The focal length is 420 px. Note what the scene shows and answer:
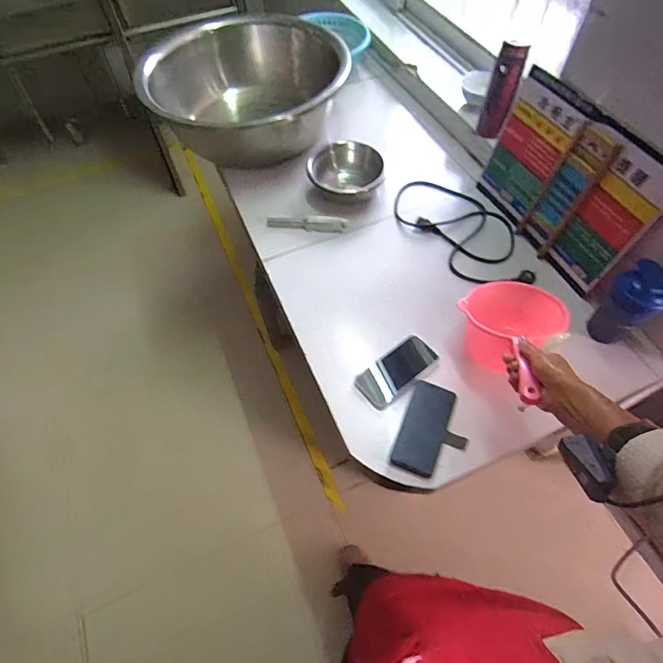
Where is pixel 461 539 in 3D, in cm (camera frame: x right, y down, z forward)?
(37.7, 60.3, 122.2)

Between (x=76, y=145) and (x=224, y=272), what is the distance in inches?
42.52

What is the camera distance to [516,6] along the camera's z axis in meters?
1.17

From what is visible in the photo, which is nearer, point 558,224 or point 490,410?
point 490,410

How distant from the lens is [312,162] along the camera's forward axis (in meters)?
1.05

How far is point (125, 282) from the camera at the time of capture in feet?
6.95

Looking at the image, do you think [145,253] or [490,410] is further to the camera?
[145,253]

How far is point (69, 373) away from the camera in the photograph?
1856 mm

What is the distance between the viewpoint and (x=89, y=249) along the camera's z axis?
2048 millimetres

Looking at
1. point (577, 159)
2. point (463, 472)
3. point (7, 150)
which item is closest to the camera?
point (463, 472)

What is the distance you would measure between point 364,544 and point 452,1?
5.808ft

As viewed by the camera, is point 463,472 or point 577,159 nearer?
point 463,472

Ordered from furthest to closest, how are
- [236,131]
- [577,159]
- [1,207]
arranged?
[1,207], [236,131], [577,159]

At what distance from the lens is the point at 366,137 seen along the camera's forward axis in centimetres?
147.7

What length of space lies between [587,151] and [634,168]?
101 mm

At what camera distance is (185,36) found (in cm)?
113.0

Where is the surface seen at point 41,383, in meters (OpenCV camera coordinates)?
(-1.236, 0.221, 1.798)

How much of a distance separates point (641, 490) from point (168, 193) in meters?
2.31

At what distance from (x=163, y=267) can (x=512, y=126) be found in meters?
1.79

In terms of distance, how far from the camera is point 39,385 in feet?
5.88

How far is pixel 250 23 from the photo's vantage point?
1.13 m

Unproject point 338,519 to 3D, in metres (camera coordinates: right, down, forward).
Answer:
(0.023, 0.606, 1.361)

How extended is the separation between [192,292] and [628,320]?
6.243ft
